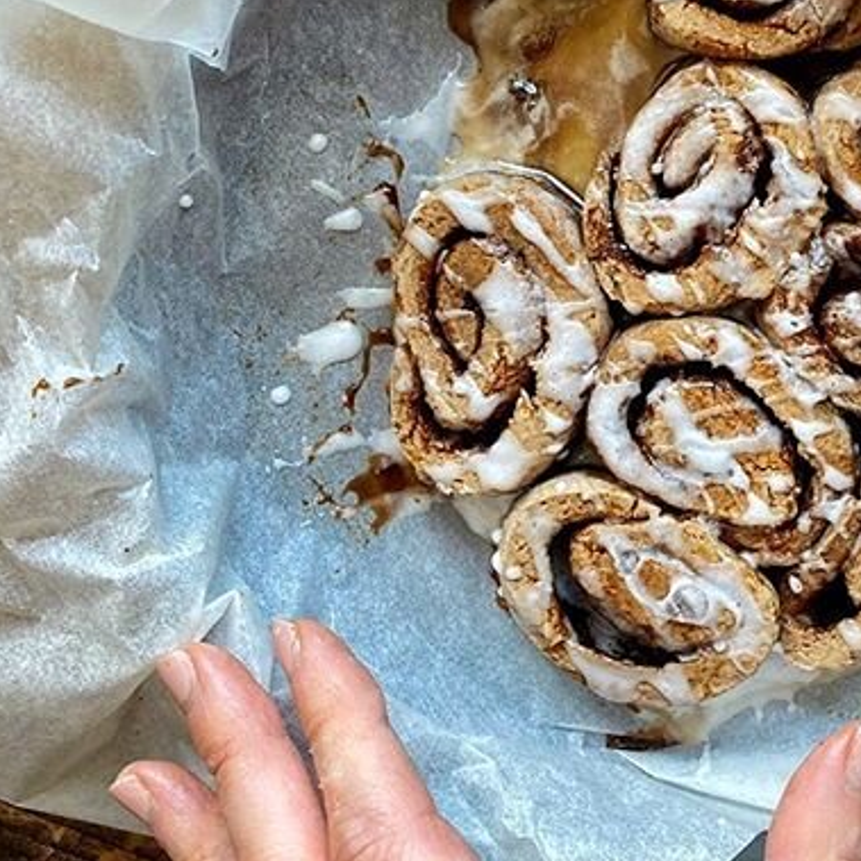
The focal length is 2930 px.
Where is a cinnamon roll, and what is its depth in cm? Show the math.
Location: (491, 332)
Opposite edges: (480, 491), (503, 173)
Span in pixels = √((503 − 480)² + (491 − 173)²) = 319 px
Real span ≈ 6.4 cm
Depth = focal length × real span ÷ span in pixels = 2930 × 6.4 ÷ 319 = 58.8 cm
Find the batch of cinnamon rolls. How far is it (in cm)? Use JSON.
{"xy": [732, 337], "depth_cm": 58.5}
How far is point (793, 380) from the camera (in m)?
0.587
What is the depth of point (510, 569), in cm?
58.4
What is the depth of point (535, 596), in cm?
58.3
